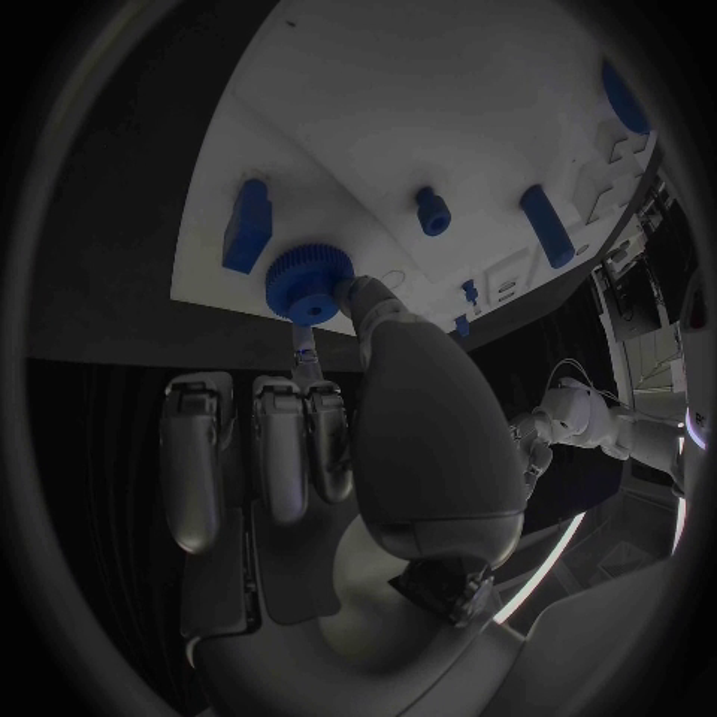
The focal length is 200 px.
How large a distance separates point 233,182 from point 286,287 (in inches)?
2.26

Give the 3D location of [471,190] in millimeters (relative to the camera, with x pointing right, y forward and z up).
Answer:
(56, 74, 65)

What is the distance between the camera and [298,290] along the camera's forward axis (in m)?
0.114

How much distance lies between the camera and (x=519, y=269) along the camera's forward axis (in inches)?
6.58

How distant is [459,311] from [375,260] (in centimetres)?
19.4

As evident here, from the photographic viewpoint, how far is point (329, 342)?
25.6 centimetres

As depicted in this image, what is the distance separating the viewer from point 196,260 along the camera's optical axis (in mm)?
86

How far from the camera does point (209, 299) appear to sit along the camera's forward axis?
4.60 inches

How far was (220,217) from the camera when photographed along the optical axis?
0.073 metres

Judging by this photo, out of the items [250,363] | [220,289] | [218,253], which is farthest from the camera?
[250,363]

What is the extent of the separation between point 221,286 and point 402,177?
0.381 feet

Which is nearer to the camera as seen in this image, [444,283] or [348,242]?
[348,242]

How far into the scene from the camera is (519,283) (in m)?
0.200

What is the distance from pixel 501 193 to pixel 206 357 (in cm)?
28.6

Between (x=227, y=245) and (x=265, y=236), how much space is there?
0.018 metres

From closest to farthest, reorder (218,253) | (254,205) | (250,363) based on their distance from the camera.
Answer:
(254,205)
(218,253)
(250,363)

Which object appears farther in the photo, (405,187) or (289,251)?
(289,251)

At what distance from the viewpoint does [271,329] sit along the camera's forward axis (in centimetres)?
18.6

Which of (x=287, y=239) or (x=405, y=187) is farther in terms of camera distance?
(x=287, y=239)

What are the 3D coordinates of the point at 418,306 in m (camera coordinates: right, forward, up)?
(0.075, 0.221, 0.047)

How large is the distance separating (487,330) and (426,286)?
1.295 ft

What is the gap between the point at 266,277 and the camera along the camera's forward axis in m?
0.116

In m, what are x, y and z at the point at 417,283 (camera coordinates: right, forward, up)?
(0.058, 0.173, 0.055)
